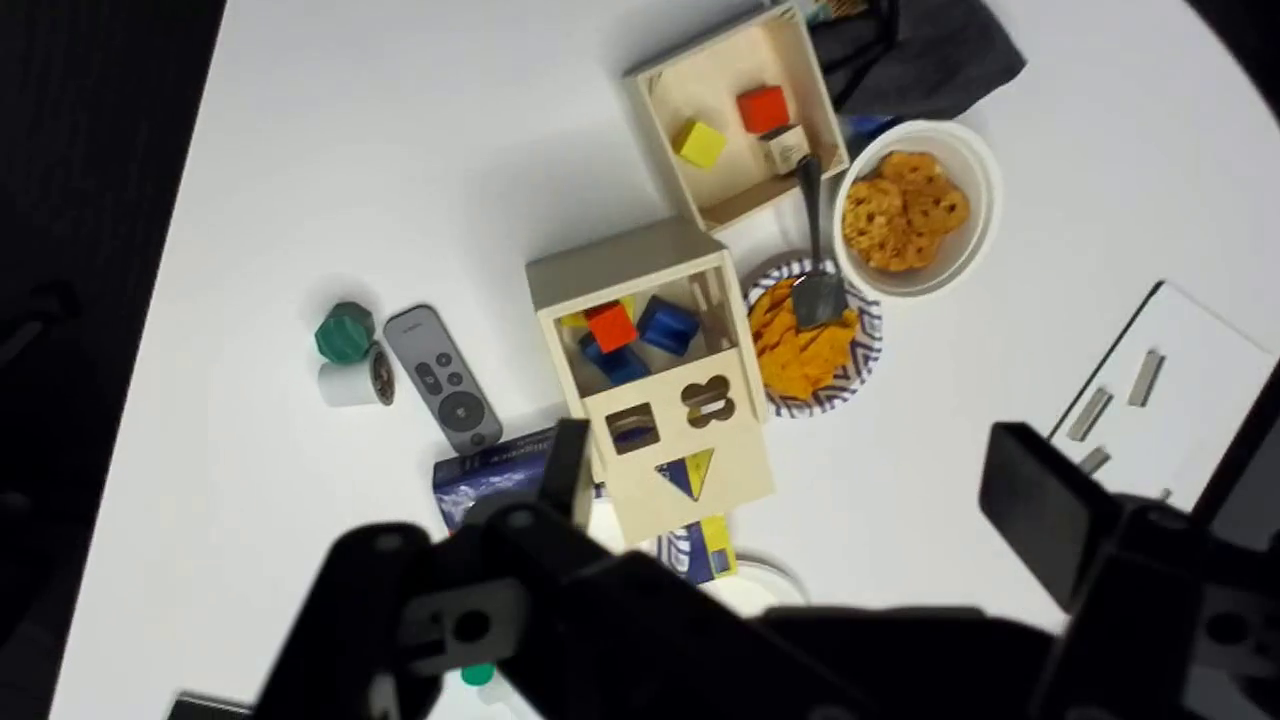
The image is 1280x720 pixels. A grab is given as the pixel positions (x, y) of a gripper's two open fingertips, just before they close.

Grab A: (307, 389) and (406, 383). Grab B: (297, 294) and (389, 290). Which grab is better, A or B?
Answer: A

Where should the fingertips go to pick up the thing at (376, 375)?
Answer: [[306, 361], [394, 353]]

